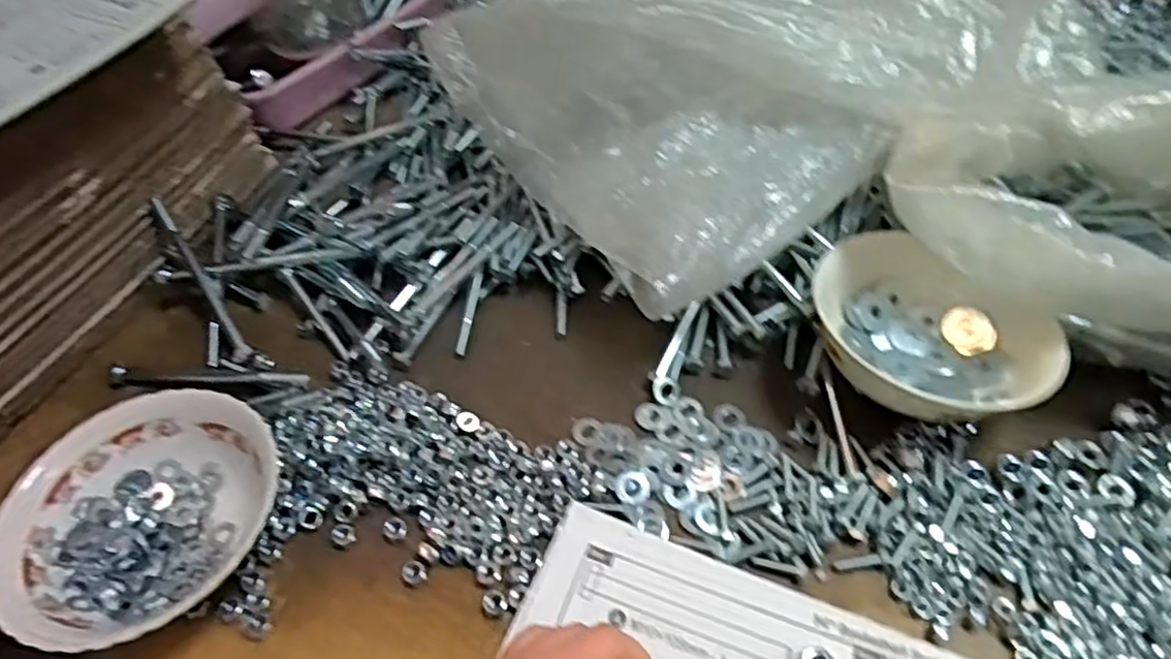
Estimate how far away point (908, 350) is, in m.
0.40
